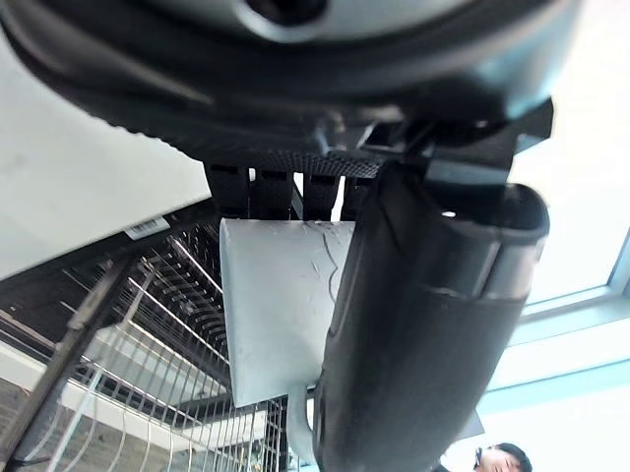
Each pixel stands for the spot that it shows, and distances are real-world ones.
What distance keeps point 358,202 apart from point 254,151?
64 mm

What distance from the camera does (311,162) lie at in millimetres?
94

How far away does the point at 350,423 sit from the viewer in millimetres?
68

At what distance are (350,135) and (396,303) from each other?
0.031m

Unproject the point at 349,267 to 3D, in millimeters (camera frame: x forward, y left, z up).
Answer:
(67, -5, -5)

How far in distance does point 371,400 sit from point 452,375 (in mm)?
18

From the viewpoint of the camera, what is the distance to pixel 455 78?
4.3 cm

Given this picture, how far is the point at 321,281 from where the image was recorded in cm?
10.9

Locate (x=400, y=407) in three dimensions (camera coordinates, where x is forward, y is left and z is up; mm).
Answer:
(60, -15, -32)

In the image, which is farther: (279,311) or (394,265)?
(279,311)

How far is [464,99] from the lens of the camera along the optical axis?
0.150 feet

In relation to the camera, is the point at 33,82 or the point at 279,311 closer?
the point at 279,311

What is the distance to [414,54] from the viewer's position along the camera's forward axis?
0.041m

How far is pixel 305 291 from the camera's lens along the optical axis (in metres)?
0.107

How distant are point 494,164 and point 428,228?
0.016 metres

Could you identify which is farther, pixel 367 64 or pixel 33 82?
pixel 33 82

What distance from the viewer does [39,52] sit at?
4.2 cm

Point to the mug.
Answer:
(276, 304)
